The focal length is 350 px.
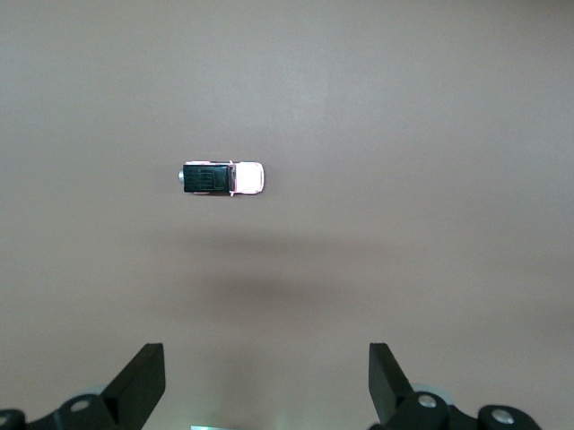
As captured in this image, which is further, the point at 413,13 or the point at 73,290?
the point at 73,290

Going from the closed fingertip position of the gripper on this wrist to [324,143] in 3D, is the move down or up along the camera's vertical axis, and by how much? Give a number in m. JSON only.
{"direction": "up", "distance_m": 0.185}

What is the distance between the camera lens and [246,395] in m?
0.654

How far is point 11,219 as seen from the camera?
59.0cm

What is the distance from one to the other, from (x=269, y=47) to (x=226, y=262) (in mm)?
361

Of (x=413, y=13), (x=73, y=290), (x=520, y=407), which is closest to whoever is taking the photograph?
(x=413, y=13)

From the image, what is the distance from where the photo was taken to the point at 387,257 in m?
0.604

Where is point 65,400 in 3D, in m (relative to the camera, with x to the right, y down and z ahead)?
(-0.427, 0.347, 0.655)

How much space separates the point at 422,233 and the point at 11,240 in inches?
28.00

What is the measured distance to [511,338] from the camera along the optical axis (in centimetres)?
63.2

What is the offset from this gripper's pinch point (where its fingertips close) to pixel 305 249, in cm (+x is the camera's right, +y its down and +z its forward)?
(3.7, -0.9, 43.7)

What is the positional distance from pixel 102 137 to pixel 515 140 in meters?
0.678

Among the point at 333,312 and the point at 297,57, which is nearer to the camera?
the point at 297,57

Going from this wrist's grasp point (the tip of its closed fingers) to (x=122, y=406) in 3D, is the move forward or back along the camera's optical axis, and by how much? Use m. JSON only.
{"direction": "back", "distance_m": 0.048}

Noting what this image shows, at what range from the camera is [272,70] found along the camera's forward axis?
0.547 metres

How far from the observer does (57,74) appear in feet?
1.797

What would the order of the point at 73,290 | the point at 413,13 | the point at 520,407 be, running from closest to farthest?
1. the point at 413,13
2. the point at 73,290
3. the point at 520,407

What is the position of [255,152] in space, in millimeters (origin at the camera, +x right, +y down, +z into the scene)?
(-57, -109, 572)

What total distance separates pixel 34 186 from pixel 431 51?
687 mm

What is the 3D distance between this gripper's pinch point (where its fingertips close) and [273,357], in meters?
0.514

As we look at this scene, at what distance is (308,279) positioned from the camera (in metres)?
0.611

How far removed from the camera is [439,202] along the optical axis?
585mm

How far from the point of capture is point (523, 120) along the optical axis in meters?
0.561

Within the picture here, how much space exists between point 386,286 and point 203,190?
0.353 m

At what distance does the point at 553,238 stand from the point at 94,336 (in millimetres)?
836

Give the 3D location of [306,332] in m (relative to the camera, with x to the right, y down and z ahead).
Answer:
(0.030, 0.207, 0.630)
